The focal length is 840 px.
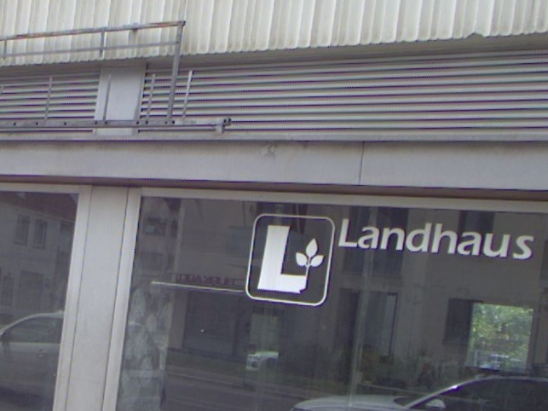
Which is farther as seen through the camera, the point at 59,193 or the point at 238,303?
the point at 238,303

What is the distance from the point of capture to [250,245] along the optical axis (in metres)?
17.9

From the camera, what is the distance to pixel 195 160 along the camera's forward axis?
5043mm

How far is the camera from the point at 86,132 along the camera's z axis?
5.73m

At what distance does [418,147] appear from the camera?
4.61 m

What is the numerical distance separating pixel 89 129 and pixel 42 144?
1.11ft

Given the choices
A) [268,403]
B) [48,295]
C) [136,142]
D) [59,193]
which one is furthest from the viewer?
[268,403]

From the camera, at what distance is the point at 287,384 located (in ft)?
57.9

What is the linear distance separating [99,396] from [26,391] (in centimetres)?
703

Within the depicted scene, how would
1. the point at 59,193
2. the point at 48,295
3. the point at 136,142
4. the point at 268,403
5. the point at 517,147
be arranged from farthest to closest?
the point at 268,403 → the point at 48,295 → the point at 59,193 → the point at 136,142 → the point at 517,147

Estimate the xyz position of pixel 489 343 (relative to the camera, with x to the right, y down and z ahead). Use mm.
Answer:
(3592, 2297, 15202)

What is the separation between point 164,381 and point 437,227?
2.31 meters

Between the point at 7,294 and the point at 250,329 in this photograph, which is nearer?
the point at 7,294

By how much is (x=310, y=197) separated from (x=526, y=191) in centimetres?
121

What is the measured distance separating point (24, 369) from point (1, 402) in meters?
1.25

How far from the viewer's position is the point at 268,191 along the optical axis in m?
5.20

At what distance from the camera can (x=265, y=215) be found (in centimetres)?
516

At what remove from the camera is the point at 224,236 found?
17992 mm

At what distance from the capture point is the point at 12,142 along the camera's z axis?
5551mm

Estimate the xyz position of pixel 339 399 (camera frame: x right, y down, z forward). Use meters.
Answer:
(0.77, 2.21, 10.13)

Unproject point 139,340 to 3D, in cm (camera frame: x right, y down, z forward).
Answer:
(-91, 87, 562)

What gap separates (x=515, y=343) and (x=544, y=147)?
445 inches

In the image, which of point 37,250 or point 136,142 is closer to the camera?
point 136,142
